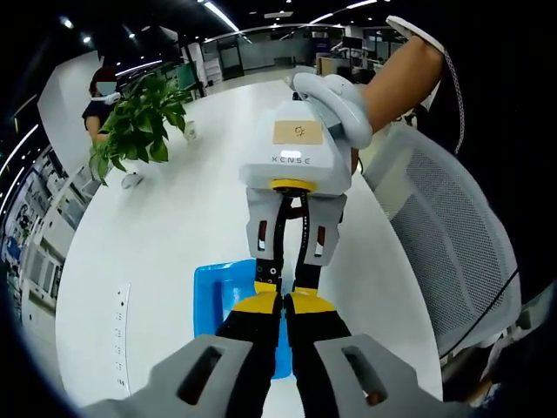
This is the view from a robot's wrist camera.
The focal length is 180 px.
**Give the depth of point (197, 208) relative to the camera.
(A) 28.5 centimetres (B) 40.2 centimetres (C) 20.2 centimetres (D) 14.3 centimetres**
(B)

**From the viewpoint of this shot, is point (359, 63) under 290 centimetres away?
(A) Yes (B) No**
(B)

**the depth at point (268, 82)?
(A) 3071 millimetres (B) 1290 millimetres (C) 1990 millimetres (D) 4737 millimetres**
(B)

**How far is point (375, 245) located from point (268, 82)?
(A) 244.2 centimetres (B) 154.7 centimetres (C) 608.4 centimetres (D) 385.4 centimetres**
(B)

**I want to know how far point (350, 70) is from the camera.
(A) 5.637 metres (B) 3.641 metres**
(B)

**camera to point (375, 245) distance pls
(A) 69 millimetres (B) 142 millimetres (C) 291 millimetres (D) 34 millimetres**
(C)

